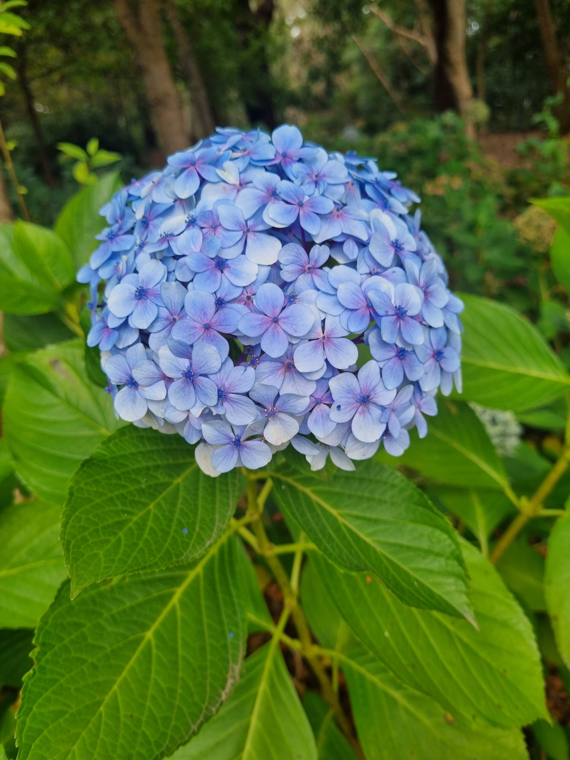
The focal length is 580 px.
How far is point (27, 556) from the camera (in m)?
0.284
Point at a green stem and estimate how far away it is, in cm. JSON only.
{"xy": [295, 606], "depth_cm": 28.8}
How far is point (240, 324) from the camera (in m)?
0.184
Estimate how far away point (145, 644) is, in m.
0.221
